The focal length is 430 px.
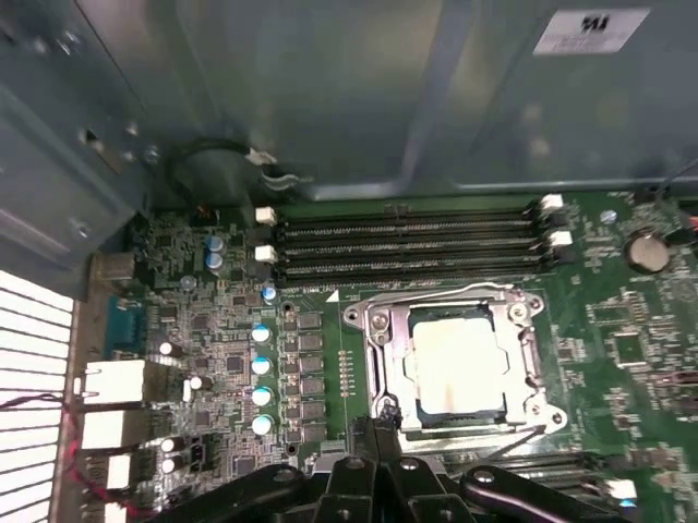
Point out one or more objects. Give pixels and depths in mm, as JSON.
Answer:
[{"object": "motherboard", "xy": [219, 361], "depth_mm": 211}, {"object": "cpu", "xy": [458, 353], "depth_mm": 208}]

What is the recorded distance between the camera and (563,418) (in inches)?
8.15

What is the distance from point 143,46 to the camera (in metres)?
0.13

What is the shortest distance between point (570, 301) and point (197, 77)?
20.5cm

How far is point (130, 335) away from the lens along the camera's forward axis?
8.15 inches

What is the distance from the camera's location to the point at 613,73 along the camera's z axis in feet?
0.52

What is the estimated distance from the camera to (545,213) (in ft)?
0.74

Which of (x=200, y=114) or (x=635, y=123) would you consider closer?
(x=200, y=114)

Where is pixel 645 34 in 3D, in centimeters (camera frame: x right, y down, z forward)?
(9.8, -7.7, 14.1)

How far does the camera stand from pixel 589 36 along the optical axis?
0.459 ft

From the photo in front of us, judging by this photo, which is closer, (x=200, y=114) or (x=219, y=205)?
(x=200, y=114)

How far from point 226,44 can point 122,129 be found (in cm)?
5.6

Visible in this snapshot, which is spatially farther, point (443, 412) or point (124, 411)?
point (443, 412)

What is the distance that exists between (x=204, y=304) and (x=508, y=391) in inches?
6.11

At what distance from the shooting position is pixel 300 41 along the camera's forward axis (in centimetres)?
13.7

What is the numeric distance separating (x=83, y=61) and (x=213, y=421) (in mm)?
154

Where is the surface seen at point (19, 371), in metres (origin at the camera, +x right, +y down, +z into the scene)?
(-0.112, 0.035, 0.146)

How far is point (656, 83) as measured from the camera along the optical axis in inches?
6.47
